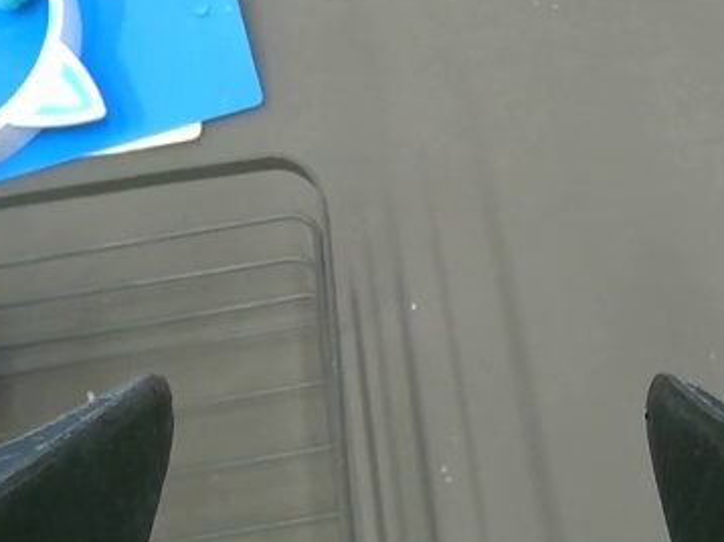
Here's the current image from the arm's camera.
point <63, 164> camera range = 46.9 centimetres
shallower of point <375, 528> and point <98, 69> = Point <375, 528>
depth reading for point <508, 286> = 40.3 centimetres
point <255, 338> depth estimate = 41.0 centimetres
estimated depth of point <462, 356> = 39.1 centimetres
